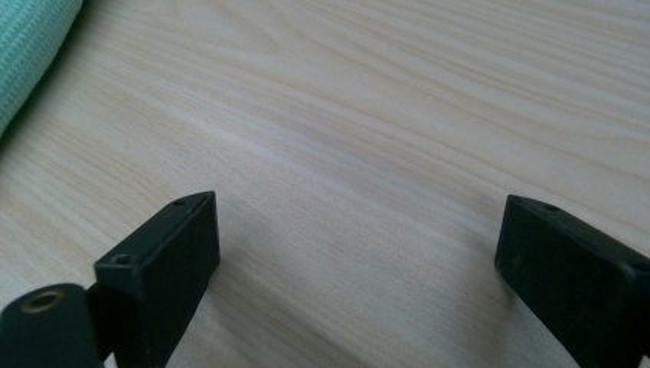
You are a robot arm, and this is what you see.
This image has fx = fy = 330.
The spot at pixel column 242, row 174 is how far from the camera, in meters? Somewhere near 0.116 meters.
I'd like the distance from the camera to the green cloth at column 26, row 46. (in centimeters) That's 12.3 centimeters.
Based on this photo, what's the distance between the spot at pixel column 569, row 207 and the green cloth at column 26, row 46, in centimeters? About 20.1 centimeters.
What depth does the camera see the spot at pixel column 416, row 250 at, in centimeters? I'd say 10.3 centimeters.
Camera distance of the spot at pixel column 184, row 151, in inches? Around 4.7 inches.
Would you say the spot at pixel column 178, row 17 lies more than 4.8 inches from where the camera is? yes
